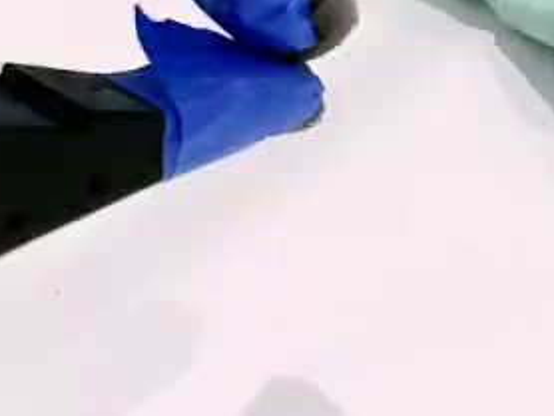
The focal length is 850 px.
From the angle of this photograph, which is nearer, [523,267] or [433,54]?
[523,267]

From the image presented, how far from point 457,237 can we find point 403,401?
0.030 metres

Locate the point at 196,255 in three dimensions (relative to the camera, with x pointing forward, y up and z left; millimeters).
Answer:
(157, -9, 14)

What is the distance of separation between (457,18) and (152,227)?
0.263 feet

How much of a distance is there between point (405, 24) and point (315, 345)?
0.299 feet

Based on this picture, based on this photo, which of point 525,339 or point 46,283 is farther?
point 46,283

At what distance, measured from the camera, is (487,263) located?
127mm

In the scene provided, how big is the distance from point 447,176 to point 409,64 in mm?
40

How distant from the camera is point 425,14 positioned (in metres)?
0.188

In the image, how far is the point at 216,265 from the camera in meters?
0.152

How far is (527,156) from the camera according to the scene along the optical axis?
0.140 meters

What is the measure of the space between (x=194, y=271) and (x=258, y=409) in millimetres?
35

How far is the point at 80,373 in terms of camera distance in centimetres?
14.7

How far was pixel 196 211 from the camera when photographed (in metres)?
0.166

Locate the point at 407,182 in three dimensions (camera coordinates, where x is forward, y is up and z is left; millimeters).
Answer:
(147, 5, -22)

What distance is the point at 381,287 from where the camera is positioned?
0.434ft

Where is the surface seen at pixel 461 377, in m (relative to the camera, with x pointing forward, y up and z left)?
(0.115, -0.024, -0.024)

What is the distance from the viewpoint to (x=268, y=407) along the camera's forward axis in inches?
4.95

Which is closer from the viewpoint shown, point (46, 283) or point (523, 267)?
point (523, 267)

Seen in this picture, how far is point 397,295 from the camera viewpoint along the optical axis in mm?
130

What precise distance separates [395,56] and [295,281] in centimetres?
6.5
